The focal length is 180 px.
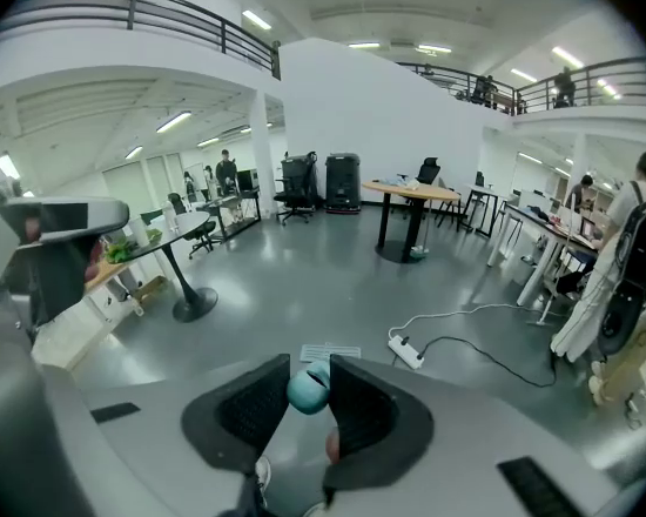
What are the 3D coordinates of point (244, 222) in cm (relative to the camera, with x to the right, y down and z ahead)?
(-132.2, -61.9, 283.7)

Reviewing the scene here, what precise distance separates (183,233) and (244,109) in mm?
4229

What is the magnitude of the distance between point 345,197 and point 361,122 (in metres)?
1.505

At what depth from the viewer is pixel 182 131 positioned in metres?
3.251

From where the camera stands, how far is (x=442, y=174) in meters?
2.991

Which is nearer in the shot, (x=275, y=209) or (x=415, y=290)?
(x=415, y=290)

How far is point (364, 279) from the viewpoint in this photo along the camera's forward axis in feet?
5.139

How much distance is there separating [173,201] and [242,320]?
2369 mm

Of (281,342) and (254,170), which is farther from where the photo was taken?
(254,170)

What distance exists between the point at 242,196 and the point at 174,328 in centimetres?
216.7

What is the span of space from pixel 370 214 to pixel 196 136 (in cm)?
564.6

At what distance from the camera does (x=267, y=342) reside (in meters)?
1.021

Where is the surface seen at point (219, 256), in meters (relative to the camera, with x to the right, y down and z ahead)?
(-1.304, -0.032, 2.028)

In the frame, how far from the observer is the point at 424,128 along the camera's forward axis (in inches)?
104.57

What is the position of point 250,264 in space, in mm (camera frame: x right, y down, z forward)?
(-779, 66, 1825)

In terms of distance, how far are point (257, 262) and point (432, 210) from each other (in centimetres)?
352.9

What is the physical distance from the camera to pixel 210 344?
97.7 centimetres

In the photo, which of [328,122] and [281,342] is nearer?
[281,342]

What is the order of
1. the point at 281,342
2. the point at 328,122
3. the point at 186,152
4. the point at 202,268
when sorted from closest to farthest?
the point at 281,342 → the point at 202,268 → the point at 328,122 → the point at 186,152

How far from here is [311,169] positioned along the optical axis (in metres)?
2.587

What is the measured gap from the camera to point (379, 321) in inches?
45.30

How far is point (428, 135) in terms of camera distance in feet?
8.875

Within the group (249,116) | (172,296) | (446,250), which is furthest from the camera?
(249,116)
